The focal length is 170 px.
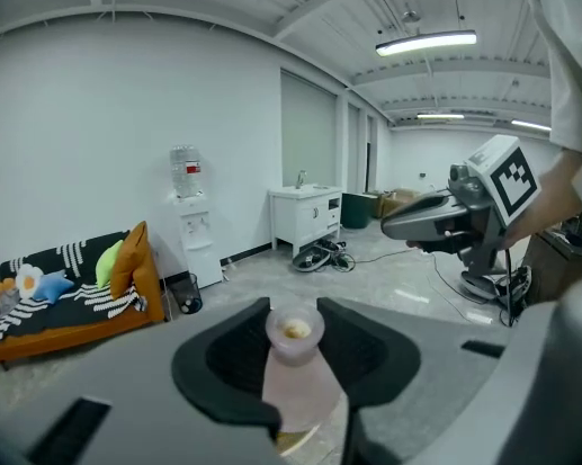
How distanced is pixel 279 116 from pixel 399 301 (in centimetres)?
249.2

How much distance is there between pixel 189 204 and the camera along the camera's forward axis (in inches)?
50.06

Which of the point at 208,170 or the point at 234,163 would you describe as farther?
the point at 234,163

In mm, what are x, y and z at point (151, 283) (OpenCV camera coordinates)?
(-911, 348, 923)

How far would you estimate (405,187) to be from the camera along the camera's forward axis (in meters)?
5.181

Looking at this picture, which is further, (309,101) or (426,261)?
(309,101)

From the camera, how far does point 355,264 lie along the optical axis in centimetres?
195.1

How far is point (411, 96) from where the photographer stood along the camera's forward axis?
291.2cm

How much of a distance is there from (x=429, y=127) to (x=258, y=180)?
584.3 cm

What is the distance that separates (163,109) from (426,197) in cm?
191.5

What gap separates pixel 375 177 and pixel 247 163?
13.538 feet

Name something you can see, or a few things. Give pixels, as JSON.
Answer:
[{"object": "translucent pink container", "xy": [292, 374]}]

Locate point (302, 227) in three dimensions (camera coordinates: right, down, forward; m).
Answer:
(0.133, -0.053, 2.005)

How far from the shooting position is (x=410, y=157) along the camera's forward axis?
4.785 metres

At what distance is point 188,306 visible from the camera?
4.129ft

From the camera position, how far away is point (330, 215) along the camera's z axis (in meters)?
2.379

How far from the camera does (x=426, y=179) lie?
462.0cm

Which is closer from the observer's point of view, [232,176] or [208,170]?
[208,170]
